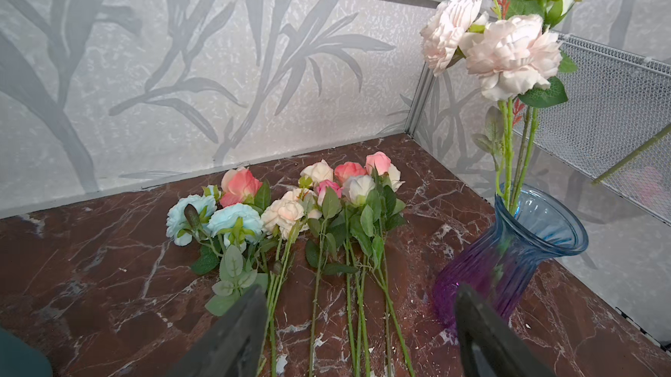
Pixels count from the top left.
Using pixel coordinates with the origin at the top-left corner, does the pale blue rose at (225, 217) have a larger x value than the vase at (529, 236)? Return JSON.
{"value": "no"}
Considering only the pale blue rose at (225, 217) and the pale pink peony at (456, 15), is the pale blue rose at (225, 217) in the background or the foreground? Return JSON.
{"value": "the background"}
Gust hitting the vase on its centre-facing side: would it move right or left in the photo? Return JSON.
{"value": "right"}
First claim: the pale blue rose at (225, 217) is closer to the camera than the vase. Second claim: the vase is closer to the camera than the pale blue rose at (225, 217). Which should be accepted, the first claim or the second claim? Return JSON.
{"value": "the second claim"}
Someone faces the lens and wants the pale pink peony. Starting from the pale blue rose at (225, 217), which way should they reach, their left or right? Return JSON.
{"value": "left"}
